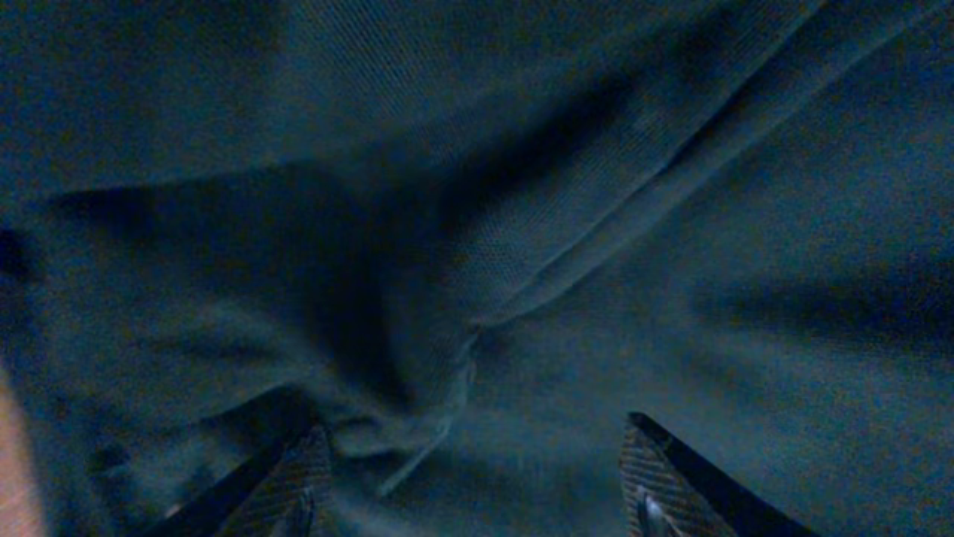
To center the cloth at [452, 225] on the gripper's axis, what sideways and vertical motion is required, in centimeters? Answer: Left 0.5 cm / up 3.2 cm.
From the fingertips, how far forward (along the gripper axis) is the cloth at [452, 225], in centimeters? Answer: About 3.4 cm.
